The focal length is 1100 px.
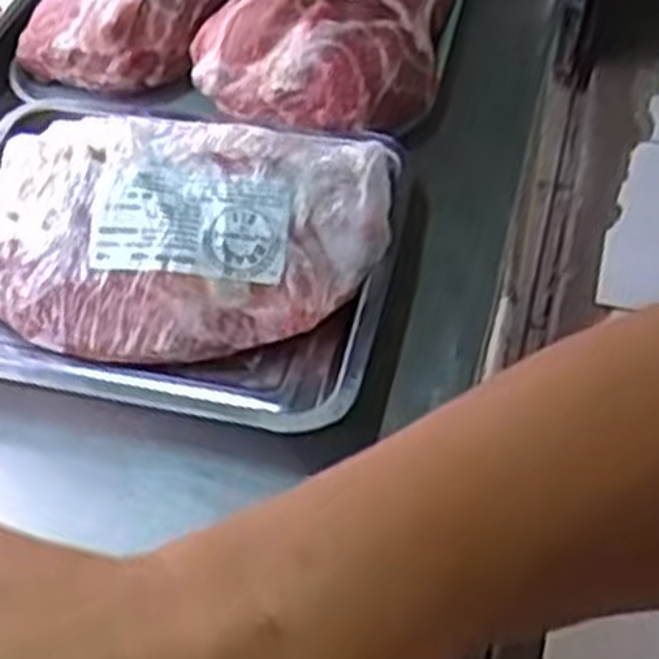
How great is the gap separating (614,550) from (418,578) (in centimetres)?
7.2

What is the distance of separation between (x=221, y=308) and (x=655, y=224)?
1298 mm

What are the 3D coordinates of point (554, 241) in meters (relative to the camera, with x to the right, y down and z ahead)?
(0.367, -0.149, 1.895)

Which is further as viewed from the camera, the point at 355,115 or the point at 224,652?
the point at 355,115

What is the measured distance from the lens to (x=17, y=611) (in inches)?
9.49

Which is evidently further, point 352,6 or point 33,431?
point 352,6

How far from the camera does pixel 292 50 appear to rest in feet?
2.499

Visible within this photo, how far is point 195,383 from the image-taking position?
665mm

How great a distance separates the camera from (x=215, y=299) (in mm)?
659

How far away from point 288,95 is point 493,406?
493 mm

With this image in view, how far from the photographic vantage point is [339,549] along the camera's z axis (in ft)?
0.885

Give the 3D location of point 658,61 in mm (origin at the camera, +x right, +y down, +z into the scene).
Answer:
(611, -506, 2141)

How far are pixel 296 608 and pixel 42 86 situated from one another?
2.267 feet

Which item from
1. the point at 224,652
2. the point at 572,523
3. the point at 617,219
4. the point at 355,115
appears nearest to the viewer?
the point at 224,652

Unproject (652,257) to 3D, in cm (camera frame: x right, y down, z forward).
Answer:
(49.3, -11.6, 179.6)

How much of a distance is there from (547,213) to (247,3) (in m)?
1.224

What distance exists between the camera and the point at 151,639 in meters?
0.241

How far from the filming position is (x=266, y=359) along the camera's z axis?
68.4cm

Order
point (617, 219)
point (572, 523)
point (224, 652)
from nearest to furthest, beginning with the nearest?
point (224, 652) < point (572, 523) < point (617, 219)

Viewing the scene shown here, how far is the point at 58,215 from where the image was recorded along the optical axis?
2.206ft

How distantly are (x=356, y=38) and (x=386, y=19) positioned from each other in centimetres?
5.2

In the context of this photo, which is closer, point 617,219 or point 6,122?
point 6,122

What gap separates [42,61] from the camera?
84.9cm
